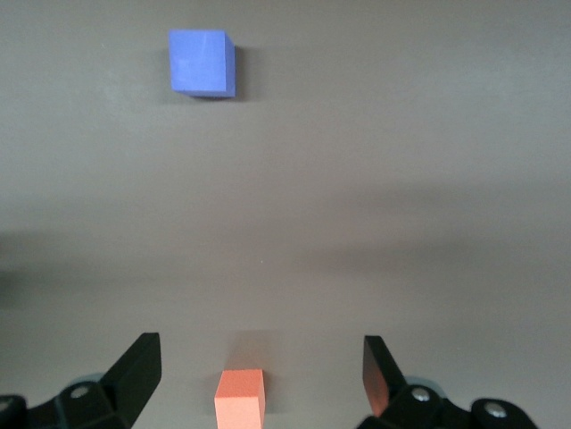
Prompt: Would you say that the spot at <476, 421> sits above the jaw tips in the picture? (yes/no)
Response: No.

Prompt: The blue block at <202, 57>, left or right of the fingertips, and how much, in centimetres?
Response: Approximately 7.7 cm to the left.

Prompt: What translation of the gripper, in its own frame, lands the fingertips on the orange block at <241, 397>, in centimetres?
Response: Move 5.0 cm to the left, 22.2 cm down and 28.2 cm forward.

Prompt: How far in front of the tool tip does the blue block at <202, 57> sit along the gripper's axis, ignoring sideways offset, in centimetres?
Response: Roughly 22.6 cm.

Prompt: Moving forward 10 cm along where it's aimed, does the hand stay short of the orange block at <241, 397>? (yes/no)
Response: Yes

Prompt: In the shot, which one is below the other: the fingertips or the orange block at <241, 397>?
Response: The orange block at <241, 397> appears below the fingertips in the shot.

